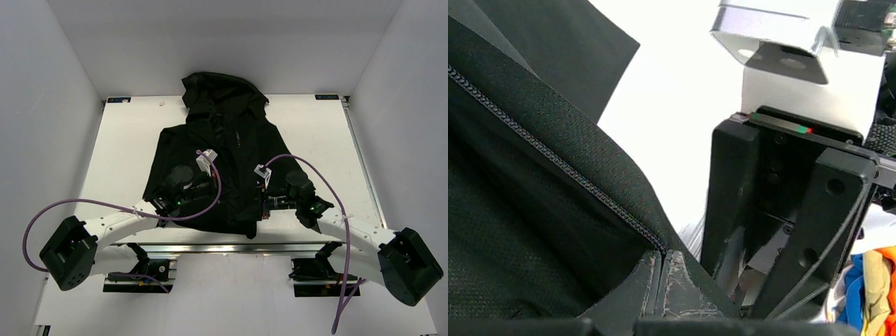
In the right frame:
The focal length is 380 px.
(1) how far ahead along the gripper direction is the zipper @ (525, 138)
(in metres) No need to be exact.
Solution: 0.03
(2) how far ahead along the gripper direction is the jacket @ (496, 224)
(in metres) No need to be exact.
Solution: 0.03
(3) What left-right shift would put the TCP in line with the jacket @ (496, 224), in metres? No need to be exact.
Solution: 0.08 to the left
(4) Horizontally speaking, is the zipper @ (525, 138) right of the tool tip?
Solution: Nope.
